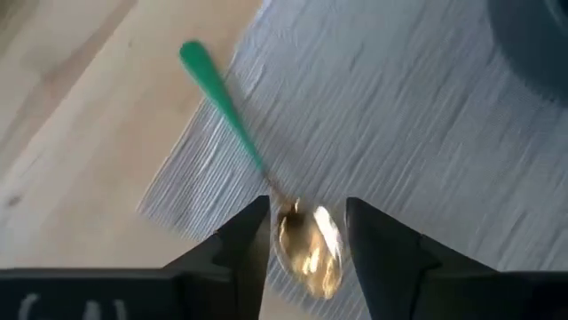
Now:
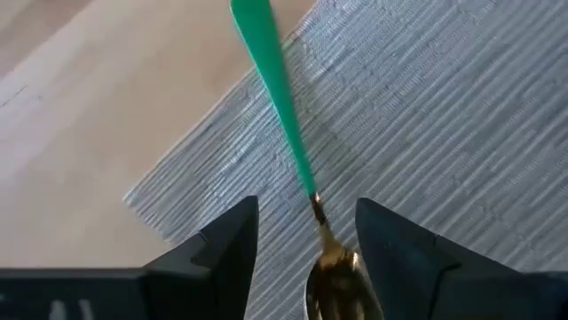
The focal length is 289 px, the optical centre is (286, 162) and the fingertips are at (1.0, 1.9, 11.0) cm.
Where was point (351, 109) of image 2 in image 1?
[275, 108]
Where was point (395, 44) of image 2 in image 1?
[296, 58]
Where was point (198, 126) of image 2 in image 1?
[178, 143]
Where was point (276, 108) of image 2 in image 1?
[227, 119]
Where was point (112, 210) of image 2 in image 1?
[129, 219]
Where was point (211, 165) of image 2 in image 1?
[193, 169]
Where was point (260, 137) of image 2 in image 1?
[221, 141]
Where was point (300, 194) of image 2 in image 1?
[257, 171]
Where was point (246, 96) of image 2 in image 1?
[205, 116]
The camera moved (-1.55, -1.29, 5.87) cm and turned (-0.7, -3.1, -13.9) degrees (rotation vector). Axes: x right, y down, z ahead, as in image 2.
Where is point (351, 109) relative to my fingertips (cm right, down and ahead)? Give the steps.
Match in image 1: (275, 108)
Lens distortion: small
With the camera's turn undone = (275, 108) rotated by (0.7, 3.1, 13.9) degrees = (304, 105)
Disparity in x = 304 - 351 = -47 px
Pixels from centre = 304 - 286 = 18 px
Depth = (focal length × move right - pixels from centre × move ahead) / disparity = (289 × (-1.55) - 18 × 5.87) / (-47) = (-447.95 - 105.66) / (-47) = -553.61 / (-47) = 11.8 cm
Right of the camera = (x - centre x) × depth / focal length = (351 - 286) × 11.8 / 289 = 2.7 cm
Down from the camera = (y - centre y) × depth / focal length = (109 - 162) × 11.8 / 289 = -2.2 cm
From the fingertips = (right, down, depth) - fingertips = (2.7, -2.2, 11.8) - (1.0, 1.9, 11.0) = (1.7, -4.1, 0.8) cm
If I closed now, would that point be between the fingertips? no
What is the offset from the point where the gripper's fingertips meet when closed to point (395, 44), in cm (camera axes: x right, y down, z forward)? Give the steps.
Match in image 1: (296, 58)
Lens distortion: small
With the camera's turn undone = (296, 58) rotated by (0.7, 3.1, 13.9) degrees = (337, 61)
Disparity in x = 337 - 395 = -58 px
Pixels from centre = 337 - 286 = 51 px
Depth = (focal length × move right - pixels from centre × move ahead) / disparity = (289 × (-1.55) - 51 × 5.87) / (-58) = (-447.95 - 299.37) / (-58) = -747.32 / (-58) = 12.9 cm
Right of the camera = (x - centre x) × depth / focal length = (395 - 286) × 12.9 / 289 = 4.9 cm
Down from the camera = (y - centre y) × depth / focal length = (44 - 162) × 12.9 / 289 = -5.3 cm
From the fingertips = (right, down, depth) - fingertips = (4.9, -5.3, 12.9) - (1.0, 1.9, 11.0) = (3.9, -7.2, 1.9) cm
If I closed now, would that point be between the fingertips? no
